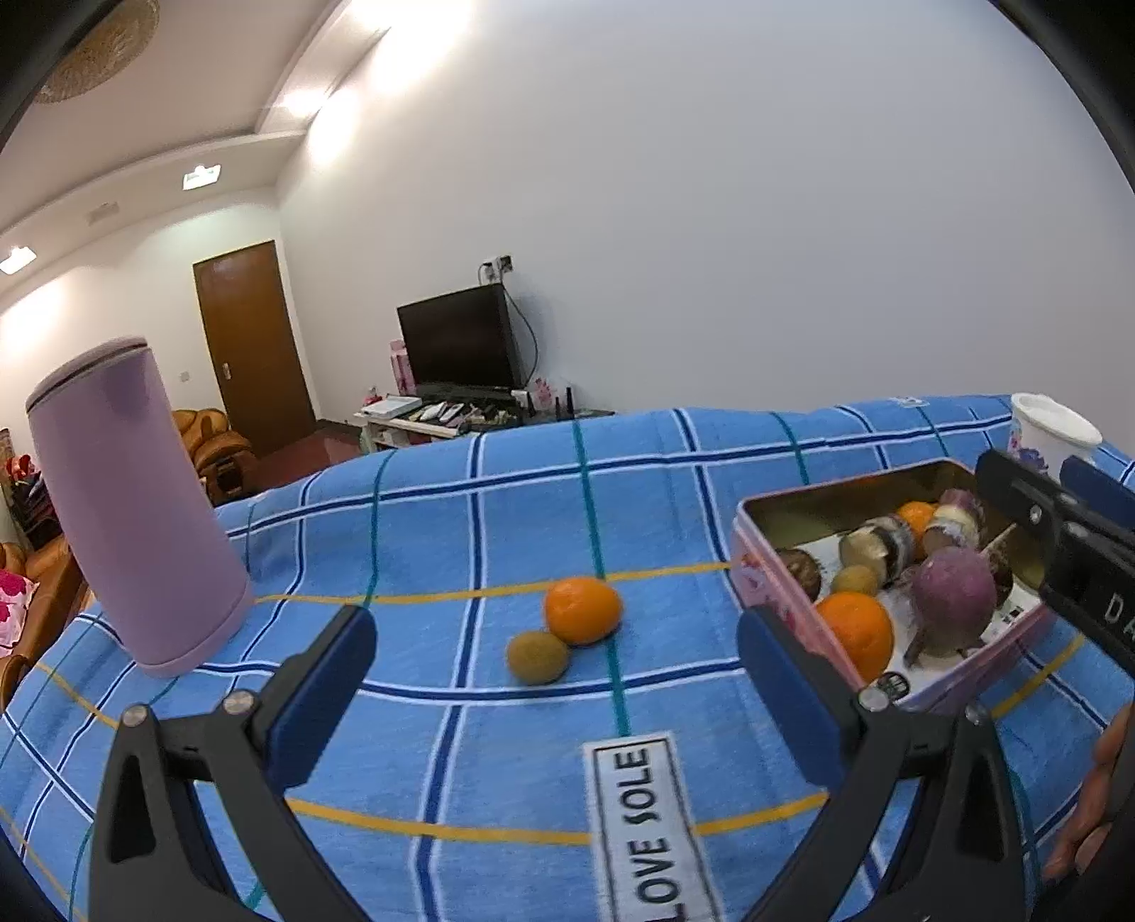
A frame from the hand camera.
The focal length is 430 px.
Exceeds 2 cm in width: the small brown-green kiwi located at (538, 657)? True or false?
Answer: True
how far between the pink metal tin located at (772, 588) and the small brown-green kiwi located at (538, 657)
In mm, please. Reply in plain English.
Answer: The straight-line distance between the pink metal tin located at (772, 588) and the small brown-green kiwi located at (538, 657) is 115 mm.
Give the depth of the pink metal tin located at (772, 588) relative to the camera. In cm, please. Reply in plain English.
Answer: From the viewpoint of this photo, the pink metal tin located at (772, 588) is 18.2 cm away.
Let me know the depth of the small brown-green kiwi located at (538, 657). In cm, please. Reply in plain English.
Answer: In this image, the depth of the small brown-green kiwi located at (538, 657) is roughly 19.2 cm.
